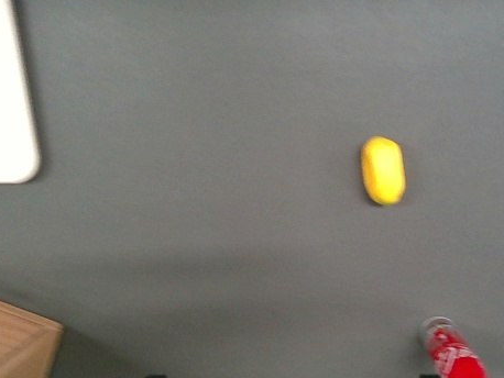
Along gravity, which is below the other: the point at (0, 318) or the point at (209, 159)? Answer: It's the point at (209, 159).
